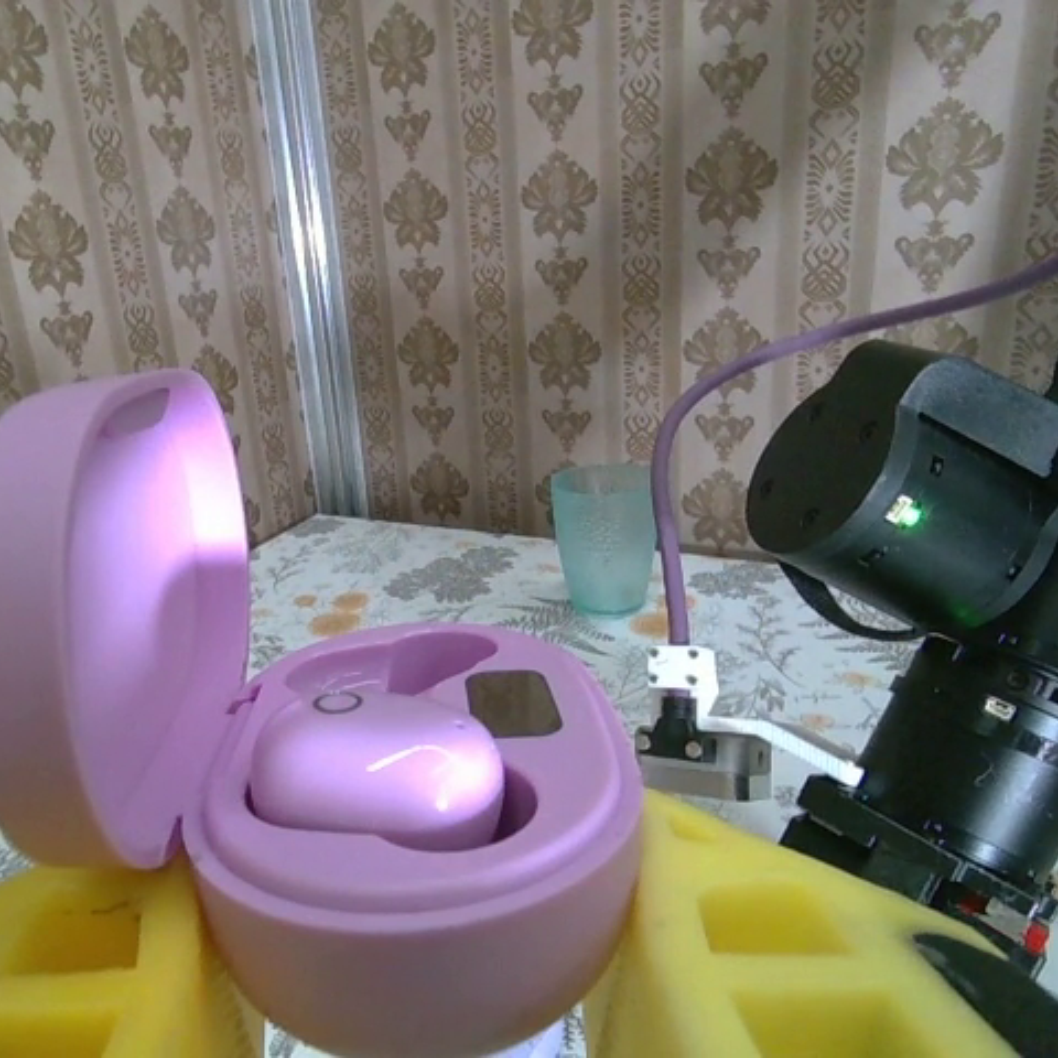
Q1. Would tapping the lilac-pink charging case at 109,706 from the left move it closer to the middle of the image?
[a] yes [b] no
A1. a

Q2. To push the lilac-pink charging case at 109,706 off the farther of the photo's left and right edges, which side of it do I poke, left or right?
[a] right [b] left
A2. b

